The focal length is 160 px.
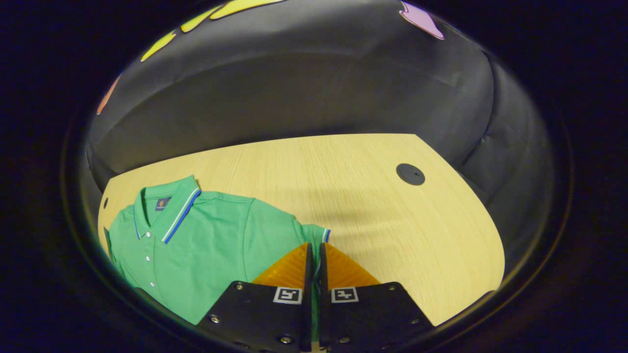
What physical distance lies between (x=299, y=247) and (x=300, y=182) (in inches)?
4.29

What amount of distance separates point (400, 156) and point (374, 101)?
137 mm

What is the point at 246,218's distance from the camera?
0.568 feet

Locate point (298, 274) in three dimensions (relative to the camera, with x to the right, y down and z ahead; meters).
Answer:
(-0.011, 0.073, 0.088)

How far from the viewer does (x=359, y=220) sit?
17.4cm

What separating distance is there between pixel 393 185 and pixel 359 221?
0.298 feet

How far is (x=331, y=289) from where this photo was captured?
6.8 centimetres

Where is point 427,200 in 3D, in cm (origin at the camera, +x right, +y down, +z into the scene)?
(17.1, 3.6, 19.3)

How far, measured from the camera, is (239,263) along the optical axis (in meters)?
0.134

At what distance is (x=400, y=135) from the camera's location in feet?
1.083

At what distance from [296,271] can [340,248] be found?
70 millimetres

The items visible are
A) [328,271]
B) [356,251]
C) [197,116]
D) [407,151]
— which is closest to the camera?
[328,271]

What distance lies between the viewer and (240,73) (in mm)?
175

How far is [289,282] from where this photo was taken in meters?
0.079

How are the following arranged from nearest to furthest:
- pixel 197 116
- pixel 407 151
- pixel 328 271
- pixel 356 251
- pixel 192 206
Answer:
1. pixel 328 271
2. pixel 356 251
3. pixel 192 206
4. pixel 197 116
5. pixel 407 151

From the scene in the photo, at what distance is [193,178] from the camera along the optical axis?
7.87 inches

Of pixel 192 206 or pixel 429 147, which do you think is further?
pixel 429 147

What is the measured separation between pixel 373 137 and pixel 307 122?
0.143m

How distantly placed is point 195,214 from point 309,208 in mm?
160

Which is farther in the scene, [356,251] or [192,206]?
[192,206]

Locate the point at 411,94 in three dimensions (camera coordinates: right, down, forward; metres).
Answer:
(0.220, -0.219, 0.255)

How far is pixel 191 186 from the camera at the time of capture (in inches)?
7.41

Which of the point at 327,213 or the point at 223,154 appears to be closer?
the point at 327,213
